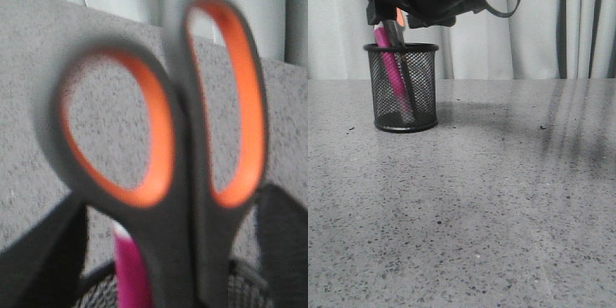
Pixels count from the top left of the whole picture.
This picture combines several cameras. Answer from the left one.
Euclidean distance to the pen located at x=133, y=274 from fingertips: 0.8 inches
